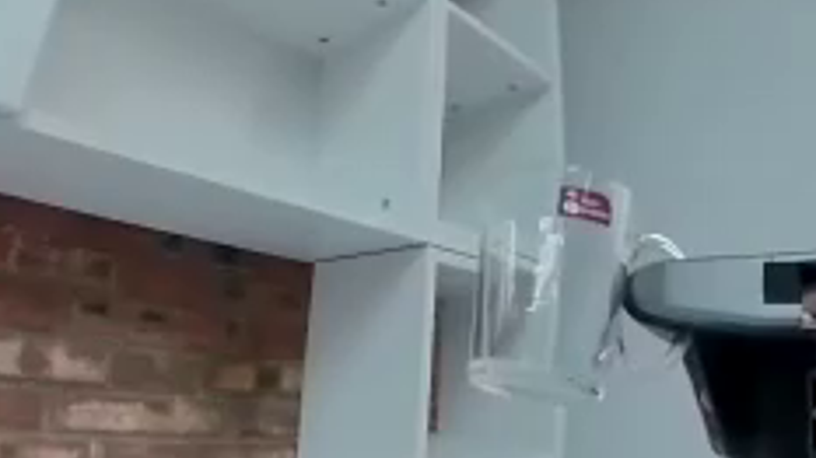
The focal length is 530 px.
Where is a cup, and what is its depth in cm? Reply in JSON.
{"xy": [551, 337], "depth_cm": 23.4}
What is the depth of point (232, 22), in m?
0.71
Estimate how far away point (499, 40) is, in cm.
75.4
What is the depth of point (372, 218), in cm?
54.1
